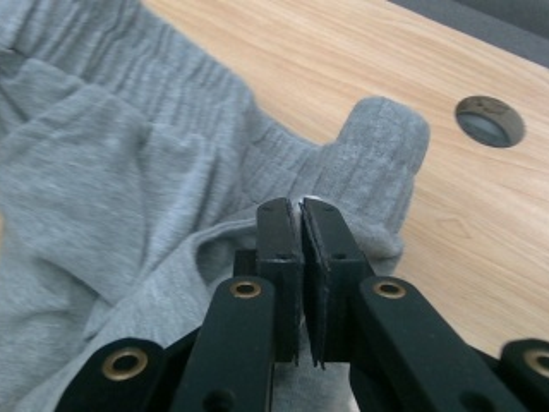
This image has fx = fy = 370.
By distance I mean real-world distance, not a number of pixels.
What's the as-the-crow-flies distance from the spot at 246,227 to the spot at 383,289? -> It comes to 8.2 centimetres.
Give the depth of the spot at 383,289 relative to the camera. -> Roughly 7.1 centimetres from the viewpoint.
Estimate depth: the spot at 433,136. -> About 26.3 centimetres.
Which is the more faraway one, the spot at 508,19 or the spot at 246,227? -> The spot at 508,19 sits farther back.
